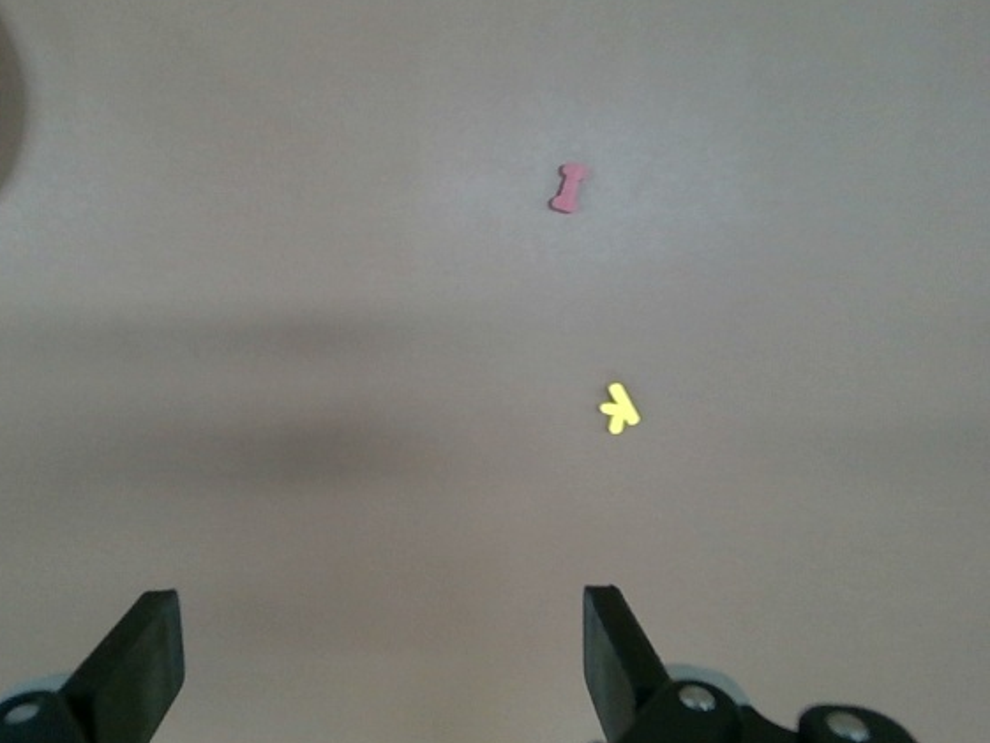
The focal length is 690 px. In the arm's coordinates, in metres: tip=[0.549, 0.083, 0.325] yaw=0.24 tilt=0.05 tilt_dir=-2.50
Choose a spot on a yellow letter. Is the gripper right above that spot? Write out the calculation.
Yellow letter: at (618, 406)
Going straight down, the gripper lands at: (432, 366)
Offset right in the image ≈ 0.133 m
Offset up in the image ≈ -0.029 m
Image right, in the arm's axes = (cos(yaw), sin(yaw)) = (cos(0.24), sin(0.24)) = (0.971, 0.238)
Image up, in the arm's axes = (-sin(yaw), cos(yaw)) = (-0.238, 0.971)
Move = offset right × image right + offset up × image up = 0.133 × (0.971, 0.238) + (-0.029) × (-0.238, 0.971) = (0.136, 0.003) m
New position = tip + move = (0.549, 0.083) + (0.136, 0.003) = (0.685, 0.086) m
Length of the move = √(0.136² + 0.003²) = 0.136 m
Lined up (within 0.02 m)? 0.136 ≥ 0.02, so no
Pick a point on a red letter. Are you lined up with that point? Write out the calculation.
Red letter: at (569, 186)
Going straight down, the gripper lands at: (432, 366)
Offset right in the image ≈ 0.094 m
Offset up in the image ≈ 0.125 m
Image right, in the arm's axes = (cos(yaw), sin(yaw)) = (cos(0.24), sin(0.24)) = (0.971, 0.238)
Image up, in the arm's axes = (-sin(yaw), cos(yaw)) = (-0.238, 0.971)
Move = offset right × image right + offset up × image up = 0.094 × (0.971, 0.238) + 0.125 × (-0.238, 0.971) = (0.062, 0.144) m
New position = tip + move = (0.549, 0.083) + (0.062, 0.144) = (0.611, 0.227) m
Length of the move = √(0.062² + 0.144²) = 0.157 m
Lined up (within 0.02 m)? 0.157 ≥ 0.02, so no
